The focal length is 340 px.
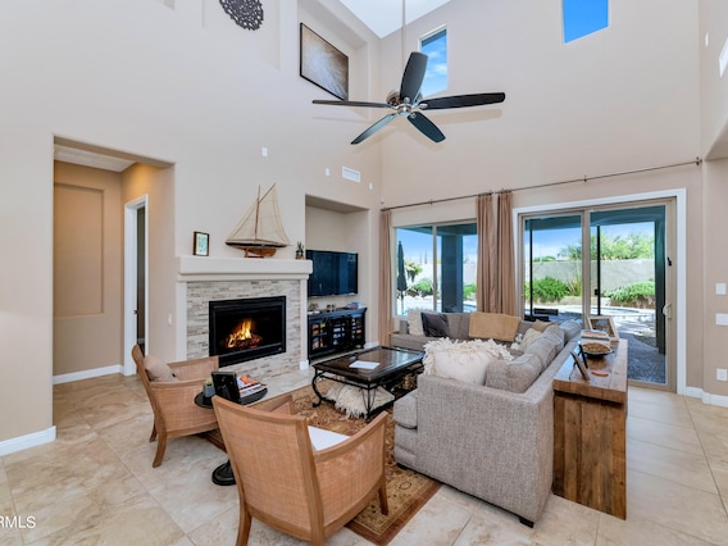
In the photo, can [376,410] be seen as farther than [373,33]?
No

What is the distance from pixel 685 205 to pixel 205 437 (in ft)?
19.3

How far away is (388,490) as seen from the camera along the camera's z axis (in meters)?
2.33

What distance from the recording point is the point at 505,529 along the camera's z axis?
1994mm

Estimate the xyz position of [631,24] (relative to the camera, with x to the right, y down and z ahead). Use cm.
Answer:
(344, -321, 449)

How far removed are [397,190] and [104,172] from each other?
4855 millimetres

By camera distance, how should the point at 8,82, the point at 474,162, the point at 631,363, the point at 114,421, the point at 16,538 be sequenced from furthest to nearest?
the point at 474,162 > the point at 631,363 > the point at 114,421 > the point at 8,82 > the point at 16,538

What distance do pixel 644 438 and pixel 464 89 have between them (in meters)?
5.48

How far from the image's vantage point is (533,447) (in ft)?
6.46

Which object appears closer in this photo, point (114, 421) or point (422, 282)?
point (114, 421)

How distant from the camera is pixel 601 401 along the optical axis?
218 cm

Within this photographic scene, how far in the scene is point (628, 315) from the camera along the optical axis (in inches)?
184

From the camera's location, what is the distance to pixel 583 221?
4912 mm

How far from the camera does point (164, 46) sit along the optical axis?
12.5 ft

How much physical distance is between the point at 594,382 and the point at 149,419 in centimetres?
395

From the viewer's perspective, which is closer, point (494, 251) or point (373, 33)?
point (494, 251)

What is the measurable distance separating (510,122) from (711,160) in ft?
8.09

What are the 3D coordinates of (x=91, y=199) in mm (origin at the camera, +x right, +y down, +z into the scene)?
(-3921, -1063, 4745)

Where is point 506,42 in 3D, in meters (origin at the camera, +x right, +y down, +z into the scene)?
(2.26, -3.67, 5.47)

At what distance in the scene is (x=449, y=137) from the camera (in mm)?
6023

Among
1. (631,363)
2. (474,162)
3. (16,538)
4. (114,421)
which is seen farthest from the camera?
(474,162)

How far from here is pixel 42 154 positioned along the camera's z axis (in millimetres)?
2908

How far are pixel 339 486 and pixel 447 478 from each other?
97 cm
